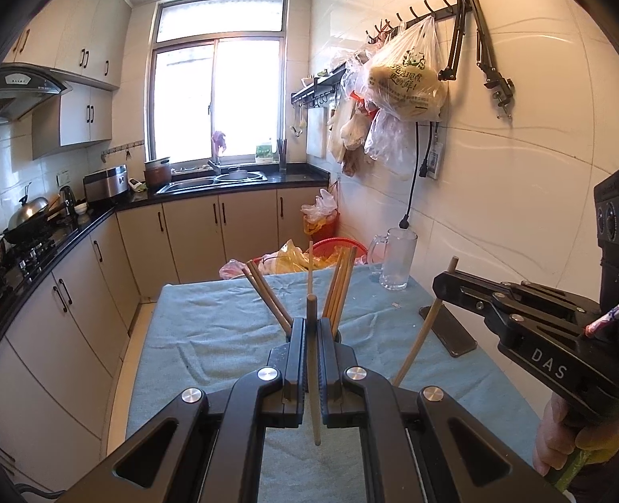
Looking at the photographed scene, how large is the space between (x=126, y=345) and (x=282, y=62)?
2.358m

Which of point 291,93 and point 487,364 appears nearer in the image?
point 487,364

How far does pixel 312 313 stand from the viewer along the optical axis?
13.0 centimetres

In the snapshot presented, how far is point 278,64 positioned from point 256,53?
22.1 cm

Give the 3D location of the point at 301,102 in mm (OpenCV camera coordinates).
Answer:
(-65, -1138, 1630)

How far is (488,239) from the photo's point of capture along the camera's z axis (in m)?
0.511

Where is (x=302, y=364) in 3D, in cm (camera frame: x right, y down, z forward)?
(-0.3, 4.2, 8.6)

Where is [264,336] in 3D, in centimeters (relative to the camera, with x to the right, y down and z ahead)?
(-9.1, 17.0, 46.8)

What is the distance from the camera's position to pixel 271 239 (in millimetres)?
1620

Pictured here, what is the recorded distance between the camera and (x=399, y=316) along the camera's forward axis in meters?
0.531

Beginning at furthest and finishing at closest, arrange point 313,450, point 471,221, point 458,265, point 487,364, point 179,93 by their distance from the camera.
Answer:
point 179,93
point 458,265
point 471,221
point 487,364
point 313,450

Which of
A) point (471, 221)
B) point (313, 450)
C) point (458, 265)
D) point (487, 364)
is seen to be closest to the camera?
point (313, 450)

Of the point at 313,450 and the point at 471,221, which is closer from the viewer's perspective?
the point at 313,450

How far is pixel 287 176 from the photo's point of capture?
5.341ft

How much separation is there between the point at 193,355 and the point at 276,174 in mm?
1508

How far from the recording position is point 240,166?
1836mm

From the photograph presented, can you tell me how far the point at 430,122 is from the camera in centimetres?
62.9

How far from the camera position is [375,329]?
1.624 ft

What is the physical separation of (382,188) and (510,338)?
3.182ft

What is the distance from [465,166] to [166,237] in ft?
5.241

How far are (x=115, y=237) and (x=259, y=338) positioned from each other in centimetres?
136.5

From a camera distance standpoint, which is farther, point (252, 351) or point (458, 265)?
point (458, 265)

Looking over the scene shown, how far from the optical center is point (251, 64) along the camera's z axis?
1.575 metres
